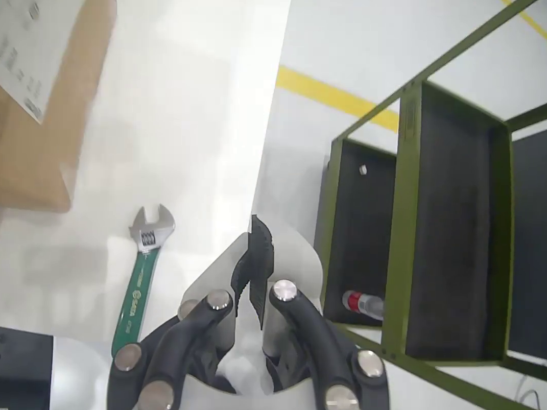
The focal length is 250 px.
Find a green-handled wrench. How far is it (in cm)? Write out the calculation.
Position in the image: (148, 237)
Edges: (111, 351), (159, 204)
Size in pixels = sqrt((159 - 111)**2 + (351 - 204)**2) = 155 px
True size ~ 14.6 cm
Depth = focal length * true size / size in pixels = 250 * 14.6 / 155 = 23.5 cm
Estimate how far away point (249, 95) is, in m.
0.28
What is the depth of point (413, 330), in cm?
52.2
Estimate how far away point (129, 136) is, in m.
0.25
